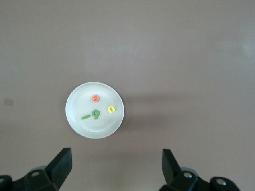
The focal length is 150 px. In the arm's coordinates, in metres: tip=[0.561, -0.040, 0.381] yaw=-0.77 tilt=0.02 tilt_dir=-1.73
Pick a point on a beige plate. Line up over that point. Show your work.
Beige plate: pixel (75, 119)
Going straight down, the gripper lands at: (123, 98)
Gap right in the image ≈ -0.169 m
Gap up in the image ≈ -0.069 m
Image right, in the arm's axes = (cos(yaw), sin(yaw)) = (cos(-0.77), sin(-0.77)) = (0.718, -0.696)
Image up, in the arm's axes = (-sin(yaw), cos(yaw)) = (0.696, 0.718)
Move = gap right * image right + gap up * image up = -0.169 * (0.718, -0.696) + (-0.069) * (0.696, 0.718) = (-0.169, 0.068) m
New position = tip + move = (0.561, -0.040) + (-0.169, 0.068) = (0.392, 0.028) m
Distance to move = sqrt((-0.169)^2 + 0.068^2) = 0.182 m
Lined up before moving (within 0.02 m)? 0.182 >= 0.02, so no
